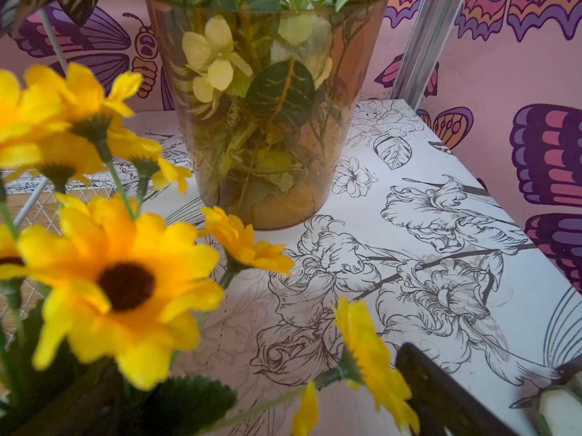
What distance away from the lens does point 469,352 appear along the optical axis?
0.660ft

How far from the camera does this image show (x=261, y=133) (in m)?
0.18

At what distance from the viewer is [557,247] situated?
0.29m

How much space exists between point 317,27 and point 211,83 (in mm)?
65

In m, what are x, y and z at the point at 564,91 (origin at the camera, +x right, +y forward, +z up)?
(0.246, 0.269, 0.108)

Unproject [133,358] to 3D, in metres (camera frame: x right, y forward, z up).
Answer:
(-0.043, 0.070, -0.035)

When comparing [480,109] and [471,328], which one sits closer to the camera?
[471,328]

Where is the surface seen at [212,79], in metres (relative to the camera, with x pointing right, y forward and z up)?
(-0.046, 0.152, 0.076)

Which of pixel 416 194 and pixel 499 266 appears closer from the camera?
pixel 499 266

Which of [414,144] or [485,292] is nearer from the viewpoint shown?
[485,292]

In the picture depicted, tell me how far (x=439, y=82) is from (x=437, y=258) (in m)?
0.29

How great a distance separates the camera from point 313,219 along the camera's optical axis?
265mm

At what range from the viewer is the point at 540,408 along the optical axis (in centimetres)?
17.3

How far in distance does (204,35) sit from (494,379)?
10.29 inches

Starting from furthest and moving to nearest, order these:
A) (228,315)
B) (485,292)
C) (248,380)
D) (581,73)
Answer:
(581,73), (485,292), (228,315), (248,380)

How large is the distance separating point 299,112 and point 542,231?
0.949ft

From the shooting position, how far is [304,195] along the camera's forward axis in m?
0.24

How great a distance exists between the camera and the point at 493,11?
32.5cm

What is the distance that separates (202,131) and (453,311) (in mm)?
224

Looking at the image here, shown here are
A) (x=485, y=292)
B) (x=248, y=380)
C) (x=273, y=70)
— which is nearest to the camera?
(x=273, y=70)

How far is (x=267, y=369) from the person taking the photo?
0.18 m

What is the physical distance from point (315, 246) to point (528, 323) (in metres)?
0.16

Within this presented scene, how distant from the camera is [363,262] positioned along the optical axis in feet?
0.78
